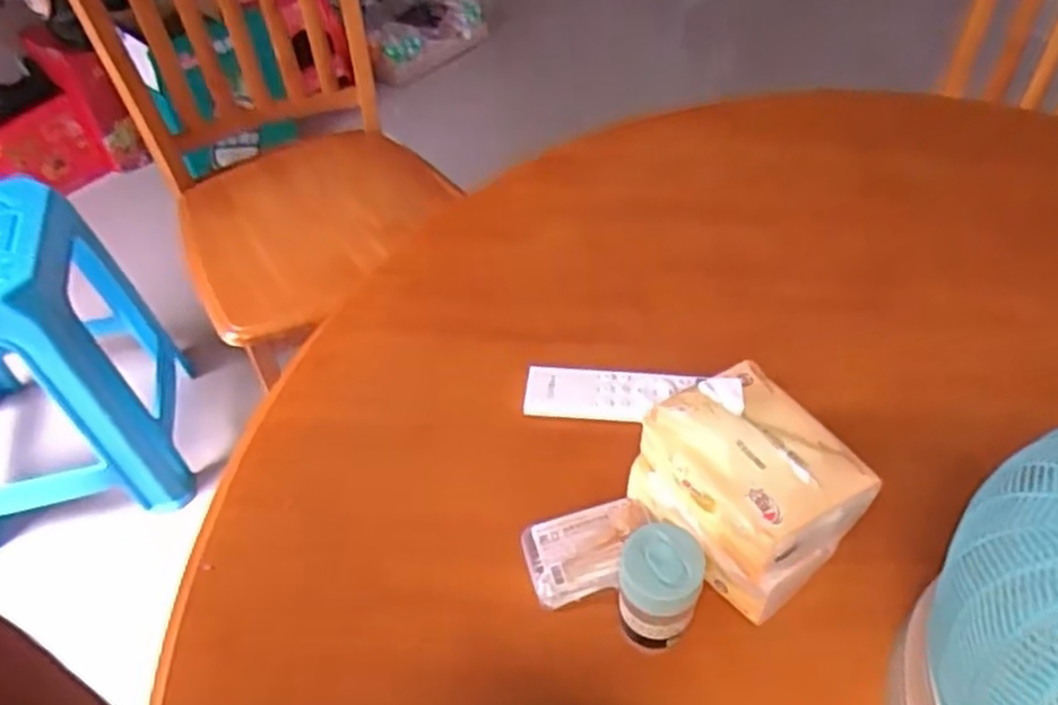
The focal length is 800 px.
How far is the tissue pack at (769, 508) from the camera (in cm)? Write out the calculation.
Edges: (654, 407), (822, 564)
True size ≈ 15.2 cm
Apparent size = √((822 − 654)² + (564 − 407)²) = 230 px
Distance from the camera = focal length × true size / apparent size = 800 × 15.2 / 230 = 52.9 cm
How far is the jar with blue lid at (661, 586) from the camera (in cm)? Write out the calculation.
Edges: (660, 522), (660, 651)
True size ≈ 7.9 cm
Apparent size = 651 − 522 = 129 px
Distance from the camera = focal length × true size / apparent size = 800 × 7.9 / 129 = 49.0 cm
